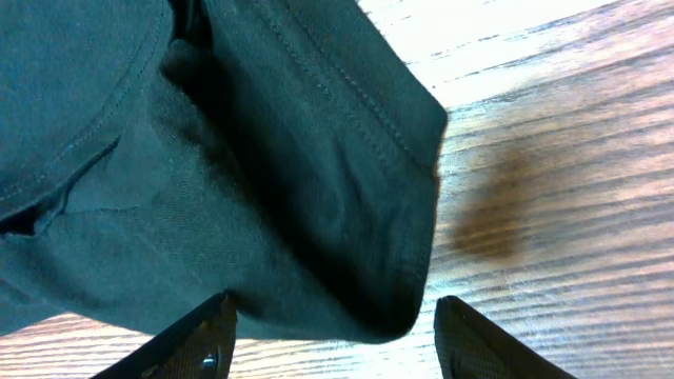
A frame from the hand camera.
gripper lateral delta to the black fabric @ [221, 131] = Left 40 mm.
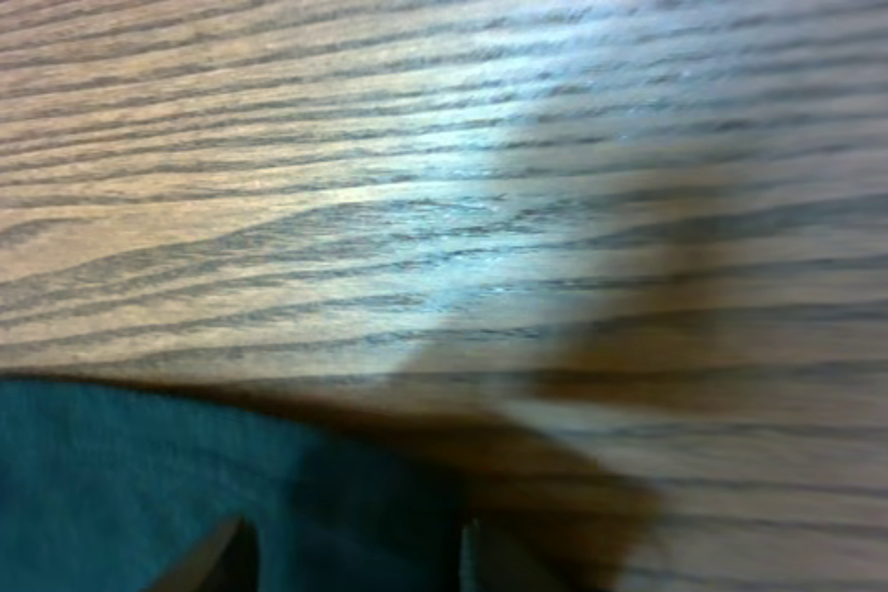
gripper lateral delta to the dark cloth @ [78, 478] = Left 73 mm.
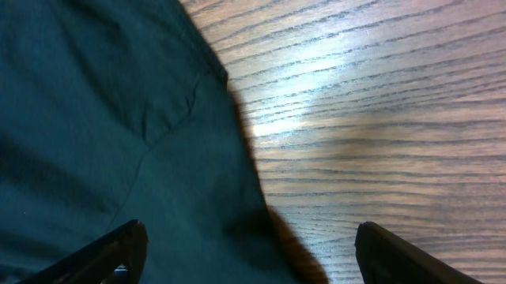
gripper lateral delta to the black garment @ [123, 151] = Left 90 mm.
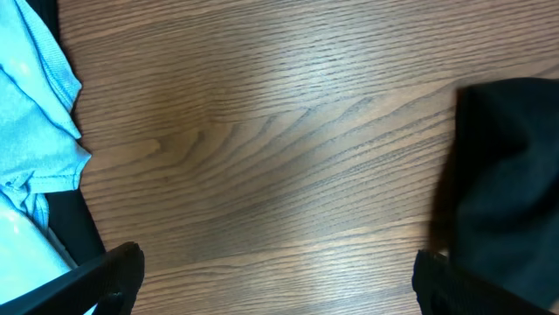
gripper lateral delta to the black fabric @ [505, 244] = Right 196 mm.
